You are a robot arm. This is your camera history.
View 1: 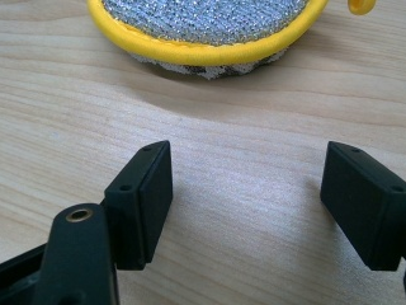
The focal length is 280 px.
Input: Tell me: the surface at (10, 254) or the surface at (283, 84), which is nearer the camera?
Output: the surface at (10, 254)
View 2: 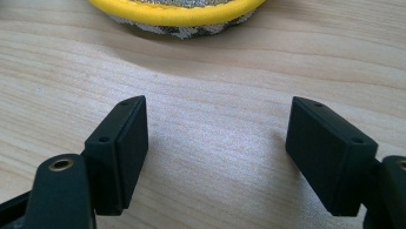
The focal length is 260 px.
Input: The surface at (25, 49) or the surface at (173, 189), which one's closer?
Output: the surface at (173, 189)
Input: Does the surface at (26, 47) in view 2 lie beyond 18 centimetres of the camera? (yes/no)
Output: no
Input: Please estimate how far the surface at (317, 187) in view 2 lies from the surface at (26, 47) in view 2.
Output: approx. 14.7 centimetres
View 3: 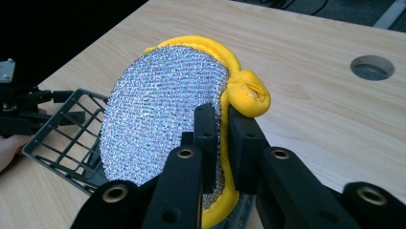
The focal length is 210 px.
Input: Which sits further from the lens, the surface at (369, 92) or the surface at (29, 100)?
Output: the surface at (29, 100)
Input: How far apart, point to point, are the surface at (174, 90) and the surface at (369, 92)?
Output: approx. 27.1 centimetres
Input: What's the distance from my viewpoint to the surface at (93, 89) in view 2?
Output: approx. 11.8 centimetres
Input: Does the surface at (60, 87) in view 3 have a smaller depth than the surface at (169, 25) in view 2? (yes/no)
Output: no
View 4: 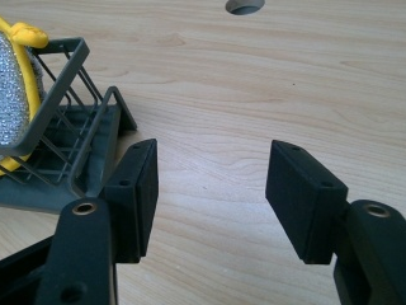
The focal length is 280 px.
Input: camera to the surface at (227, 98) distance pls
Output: approx. 26.8 centimetres
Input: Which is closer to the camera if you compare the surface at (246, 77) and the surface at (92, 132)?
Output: the surface at (92, 132)
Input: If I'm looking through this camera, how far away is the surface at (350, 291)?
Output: approx. 6.8 centimetres
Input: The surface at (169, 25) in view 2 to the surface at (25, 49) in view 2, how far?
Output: approx. 7.9 centimetres
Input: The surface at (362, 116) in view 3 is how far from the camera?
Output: approx. 25.0 centimetres
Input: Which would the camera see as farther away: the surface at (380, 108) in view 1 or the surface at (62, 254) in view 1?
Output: the surface at (380, 108) in view 1
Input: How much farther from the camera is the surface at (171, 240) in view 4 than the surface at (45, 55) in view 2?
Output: 7.3 centimetres
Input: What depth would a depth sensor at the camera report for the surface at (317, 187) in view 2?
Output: approx. 7.6 centimetres
